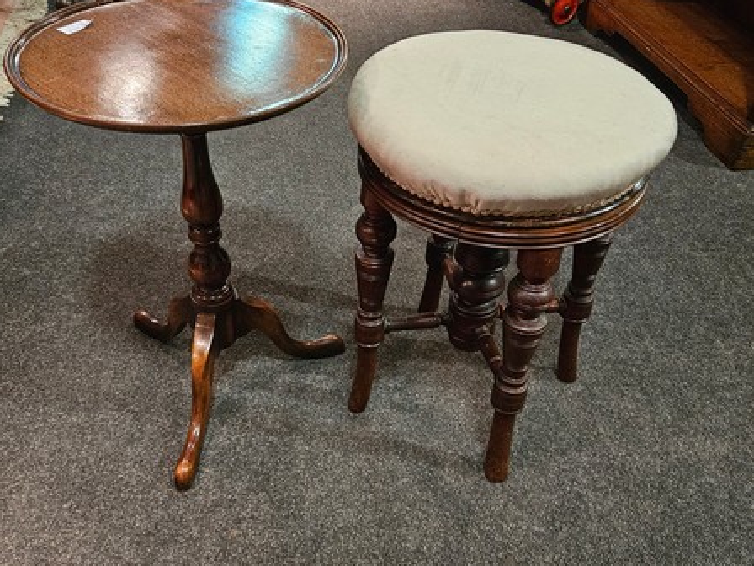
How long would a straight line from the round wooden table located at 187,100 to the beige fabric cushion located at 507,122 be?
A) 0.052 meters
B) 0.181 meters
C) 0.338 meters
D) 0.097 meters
C
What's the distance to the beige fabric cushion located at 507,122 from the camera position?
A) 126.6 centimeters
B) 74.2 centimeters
A
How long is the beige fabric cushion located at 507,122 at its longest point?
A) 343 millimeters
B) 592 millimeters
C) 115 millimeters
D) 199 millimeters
A
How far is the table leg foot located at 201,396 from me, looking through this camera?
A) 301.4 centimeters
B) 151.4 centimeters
B
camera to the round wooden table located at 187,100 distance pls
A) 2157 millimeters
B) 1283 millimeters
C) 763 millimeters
B
